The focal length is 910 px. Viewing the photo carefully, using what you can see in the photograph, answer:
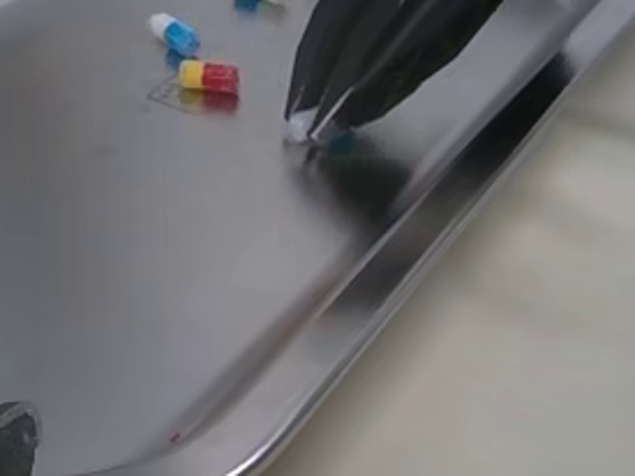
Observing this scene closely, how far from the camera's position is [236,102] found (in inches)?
10.36

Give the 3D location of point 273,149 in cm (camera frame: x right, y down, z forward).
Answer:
(-1.2, -2.3, 24.5)

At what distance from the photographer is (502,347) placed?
193mm

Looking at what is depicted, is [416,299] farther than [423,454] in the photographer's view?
Yes

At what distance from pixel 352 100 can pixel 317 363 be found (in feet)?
0.312

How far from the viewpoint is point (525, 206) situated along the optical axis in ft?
0.763

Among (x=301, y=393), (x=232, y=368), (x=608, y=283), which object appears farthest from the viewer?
(x=608, y=283)

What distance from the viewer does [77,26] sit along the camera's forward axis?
29.7 cm

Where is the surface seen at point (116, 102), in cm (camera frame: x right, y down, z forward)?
(-5.7, -3.8, 26.1)

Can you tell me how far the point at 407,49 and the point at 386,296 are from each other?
3.09 inches

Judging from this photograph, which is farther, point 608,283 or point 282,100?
point 282,100

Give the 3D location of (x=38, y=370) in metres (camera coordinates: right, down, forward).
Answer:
(-0.056, 0.026, 0.179)

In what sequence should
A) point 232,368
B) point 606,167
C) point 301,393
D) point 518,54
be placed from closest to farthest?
point 301,393 < point 232,368 < point 606,167 < point 518,54

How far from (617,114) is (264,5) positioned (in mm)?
120

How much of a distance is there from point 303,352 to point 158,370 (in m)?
0.038

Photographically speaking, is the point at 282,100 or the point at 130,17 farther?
the point at 130,17

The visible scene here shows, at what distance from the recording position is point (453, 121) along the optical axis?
0.258m

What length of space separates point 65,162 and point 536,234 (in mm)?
120

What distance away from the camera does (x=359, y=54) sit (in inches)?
9.05

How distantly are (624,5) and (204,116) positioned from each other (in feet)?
0.401

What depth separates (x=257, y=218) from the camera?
0.726 feet

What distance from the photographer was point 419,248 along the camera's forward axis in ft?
0.599

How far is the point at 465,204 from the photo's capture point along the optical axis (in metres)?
0.194
